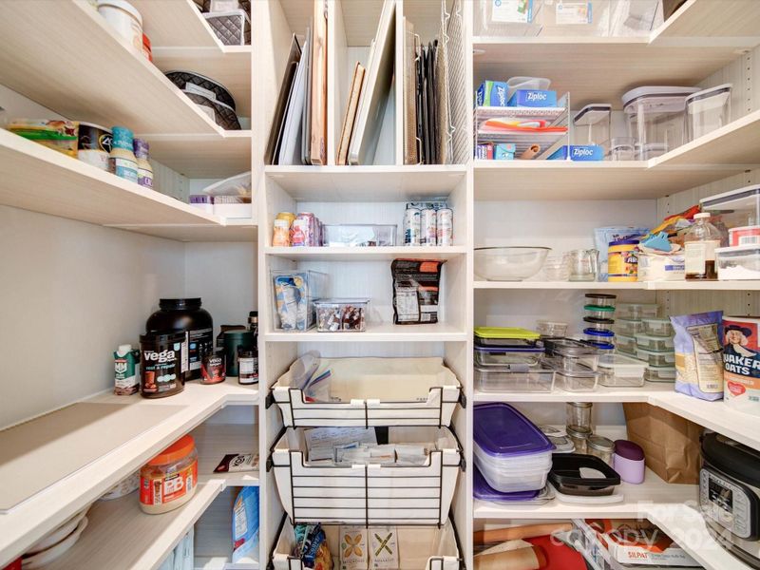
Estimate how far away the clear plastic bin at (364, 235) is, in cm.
107.4
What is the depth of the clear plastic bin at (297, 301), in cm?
102.5
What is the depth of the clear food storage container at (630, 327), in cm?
125.9
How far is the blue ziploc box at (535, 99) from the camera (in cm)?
101.4
